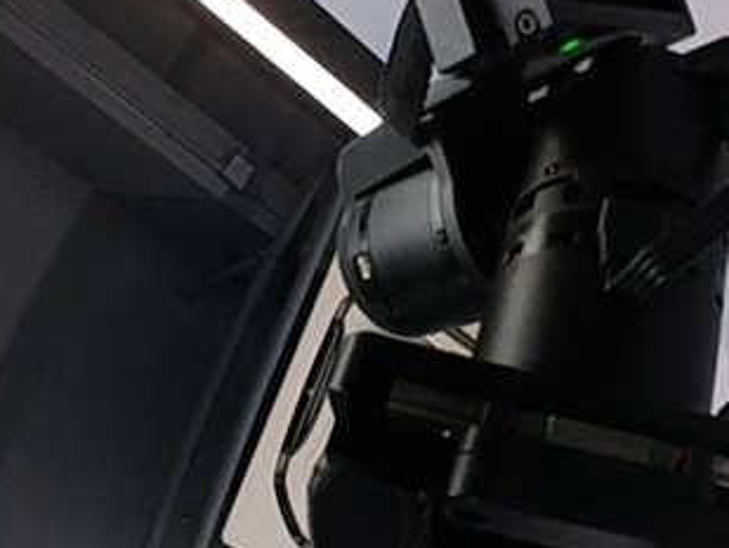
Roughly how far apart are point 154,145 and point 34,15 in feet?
1.830

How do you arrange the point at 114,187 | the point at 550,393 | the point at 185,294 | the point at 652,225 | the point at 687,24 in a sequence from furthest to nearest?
the point at 185,294, the point at 114,187, the point at 687,24, the point at 652,225, the point at 550,393

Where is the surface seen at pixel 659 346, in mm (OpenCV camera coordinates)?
(58, 14, 151)

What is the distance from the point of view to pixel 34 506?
2428 millimetres

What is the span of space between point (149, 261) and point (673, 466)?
9.386 ft

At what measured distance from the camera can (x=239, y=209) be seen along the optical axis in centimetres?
265.1

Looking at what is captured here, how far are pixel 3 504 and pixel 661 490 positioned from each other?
264.8 centimetres

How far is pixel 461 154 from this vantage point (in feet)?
0.721

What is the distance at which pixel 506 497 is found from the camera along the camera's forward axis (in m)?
0.130

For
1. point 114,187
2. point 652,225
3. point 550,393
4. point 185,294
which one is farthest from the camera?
point 185,294

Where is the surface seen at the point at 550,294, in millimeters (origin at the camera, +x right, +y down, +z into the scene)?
(38, 4, 160)

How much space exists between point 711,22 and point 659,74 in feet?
1.787

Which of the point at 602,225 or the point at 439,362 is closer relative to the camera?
the point at 439,362

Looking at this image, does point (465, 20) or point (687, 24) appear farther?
point (687, 24)

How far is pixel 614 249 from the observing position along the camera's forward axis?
15.9 centimetres

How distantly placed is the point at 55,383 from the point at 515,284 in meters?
2.649

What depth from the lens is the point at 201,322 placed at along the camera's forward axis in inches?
116.56

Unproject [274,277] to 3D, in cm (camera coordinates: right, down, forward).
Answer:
(-29.8, 1.2, 267.4)

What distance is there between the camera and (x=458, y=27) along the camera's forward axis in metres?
0.183

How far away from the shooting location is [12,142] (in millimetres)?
2588

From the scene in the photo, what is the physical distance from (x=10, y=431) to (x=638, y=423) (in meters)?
2.641

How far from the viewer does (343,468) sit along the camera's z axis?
143mm

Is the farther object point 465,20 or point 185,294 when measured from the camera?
point 185,294
